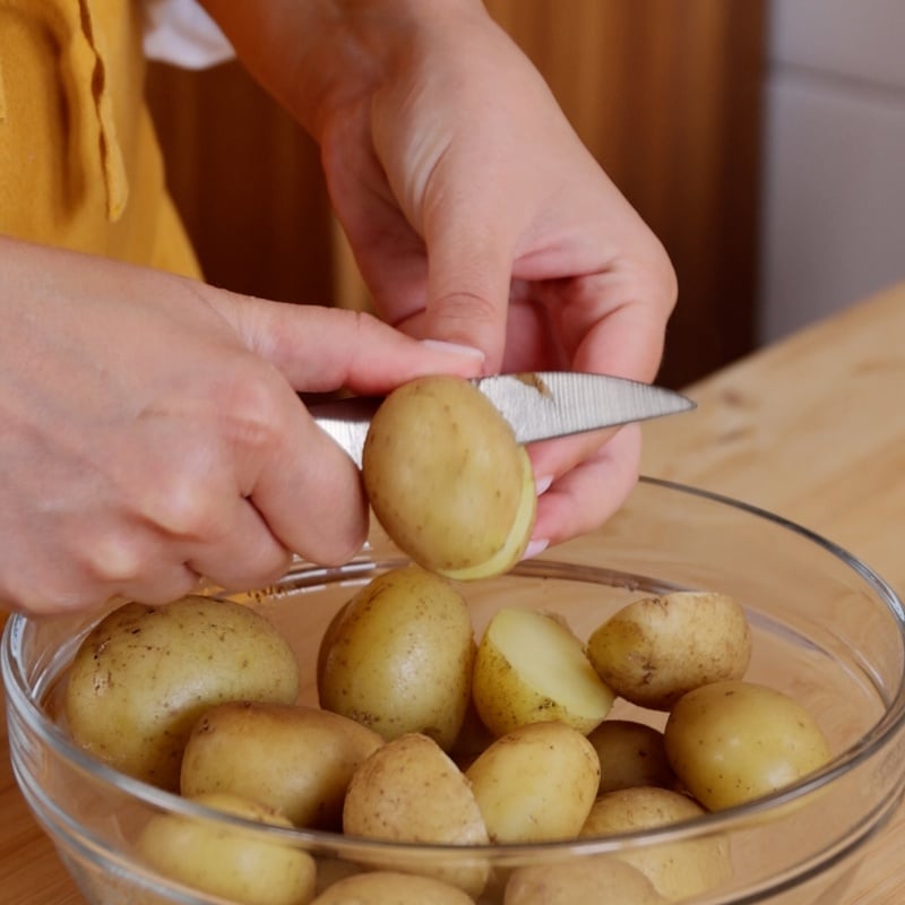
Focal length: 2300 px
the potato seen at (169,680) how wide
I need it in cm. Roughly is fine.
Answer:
4cm
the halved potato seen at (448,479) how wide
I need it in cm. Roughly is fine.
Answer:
3cm
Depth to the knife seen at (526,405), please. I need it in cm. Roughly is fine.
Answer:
53cm
